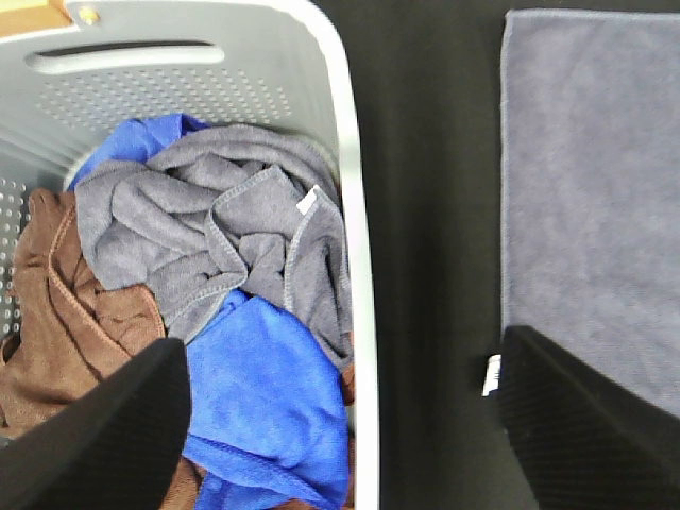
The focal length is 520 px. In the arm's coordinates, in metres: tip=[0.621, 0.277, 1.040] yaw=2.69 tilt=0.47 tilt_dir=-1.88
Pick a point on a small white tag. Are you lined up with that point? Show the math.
Small white tag: pixel (490, 371)
Going straight down, the gripper lands at: (351, 324)
Offset right in the image ≈ 0.106 m
Offset up in the image ≈ -0.044 m
Image right, in the arm's axes = (cos(yaw), sin(yaw)) = (cos(2.69), sin(2.69)) = (-0.900, 0.436)
Image up, in the arm's axes = (-sin(yaw), cos(yaw)) = (-0.436, -0.900)
Move = offset right · image right + offset up · image up = 0.106 · (-0.900, 0.436) + (-0.044) · (-0.436, -0.900) = (-0.076, 0.086) m
New position = tip + move = (0.621, 0.277) + (-0.076, 0.086) = (0.545, 0.363) m
Length of the move = √((-0.076)² + 0.086²) = 0.115 m
Lined up (within 0.02 m)? 0.115 ≥ 0.02, so no
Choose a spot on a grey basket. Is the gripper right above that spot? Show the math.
Grey basket: pixel (262, 63)
Going straight down, the gripper lands at: (351, 324)
Offset right in the image ≈ -0.057 m
Offset up in the image ≈ 0.154 m
Image right, in the arm's axes = (cos(yaw), sin(yaw)) = (cos(2.69), sin(2.69)) = (-0.900, 0.436)
Image up, in the arm's axes = (-sin(yaw), cos(yaw)) = (-0.436, -0.900)
Move = offset right · image right + offset up · image up = -0.057 · (-0.900, 0.436) + 0.154 · (-0.436, -0.900) = (-0.016, -0.163) m
New position = tip + move = (0.621, 0.277) + (-0.016, -0.163) = (0.605, 0.114) m
Length of the move = √((-0.016)² + (-0.163)²) = 0.164 m
Lined up (within 0.02 m)? 0.164 ≥ 0.02, so no
